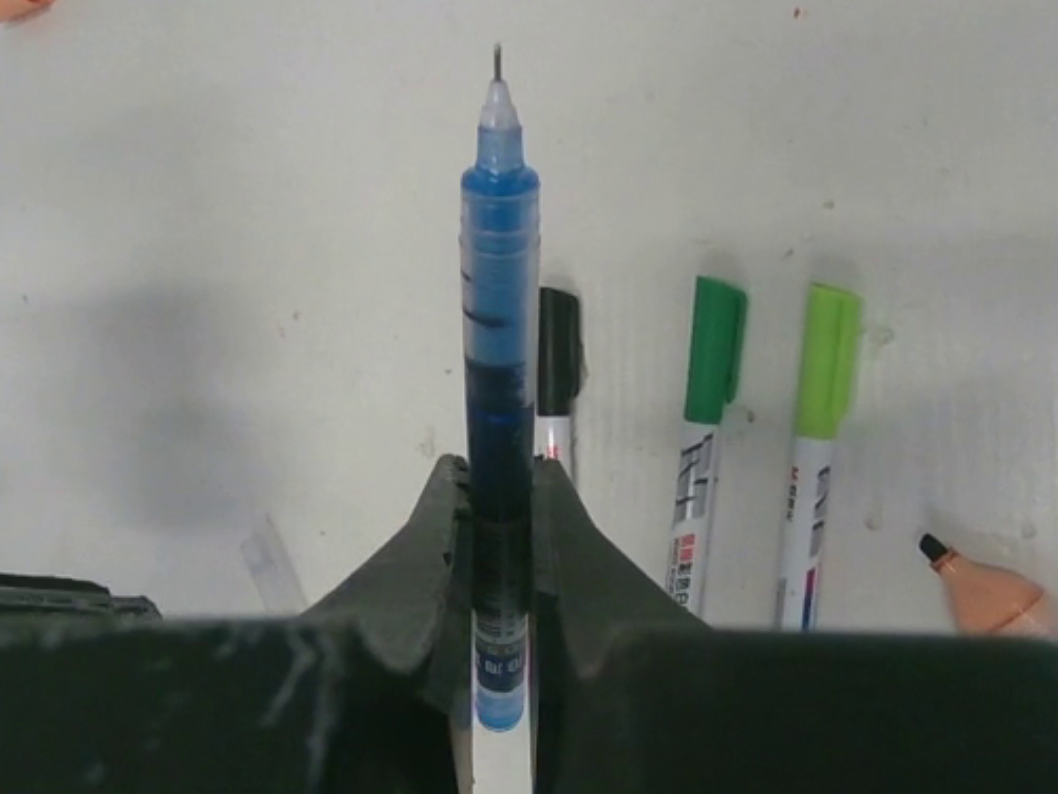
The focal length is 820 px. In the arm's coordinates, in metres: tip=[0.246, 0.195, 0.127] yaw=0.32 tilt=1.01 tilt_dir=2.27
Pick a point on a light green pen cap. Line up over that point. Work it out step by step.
Light green pen cap: at (833, 307)
Going straight down, the gripper lands at: (688, 452)
Error right in the image ≈ 0.039 m
Error up in the image ≈ 0.040 m
Image right, in the arm's axes = (cos(yaw), sin(yaw)) = (cos(0.32), sin(0.32)) = (0.949, 0.315)
Image up, in the arm's axes = (-sin(yaw), cos(yaw)) = (-0.315, 0.949)
Move = error right × image right + error up × image up = 0.039 × (0.949, 0.315) + 0.040 × (-0.315, 0.949) = (0.024, 0.050) m
Target = tip + move = (0.246, 0.195) + (0.024, 0.050) = (0.270, 0.245) m
Length of the move = √(0.024² + 0.050²) = 0.055 m
Lined up before the move (within 0.02 m)? 0.055 ≥ 0.02, so no
